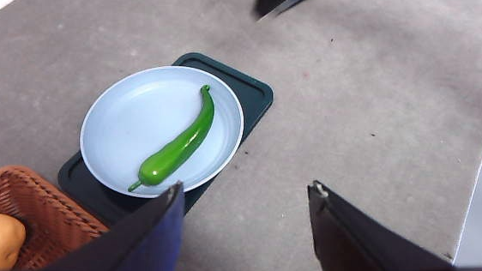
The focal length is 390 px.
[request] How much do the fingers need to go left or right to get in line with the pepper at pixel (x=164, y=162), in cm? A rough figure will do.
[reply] Left 10 cm.
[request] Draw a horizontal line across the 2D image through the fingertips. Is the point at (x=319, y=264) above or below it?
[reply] Below.
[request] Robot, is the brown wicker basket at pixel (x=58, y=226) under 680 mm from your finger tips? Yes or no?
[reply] Yes.
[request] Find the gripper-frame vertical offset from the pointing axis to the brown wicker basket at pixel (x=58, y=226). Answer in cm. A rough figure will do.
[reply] Down 18 cm.
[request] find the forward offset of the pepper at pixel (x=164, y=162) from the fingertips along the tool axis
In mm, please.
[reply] About 304 mm.
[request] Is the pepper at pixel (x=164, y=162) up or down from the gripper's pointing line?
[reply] Down.
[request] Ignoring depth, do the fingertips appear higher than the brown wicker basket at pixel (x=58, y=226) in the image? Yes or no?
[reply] Yes.
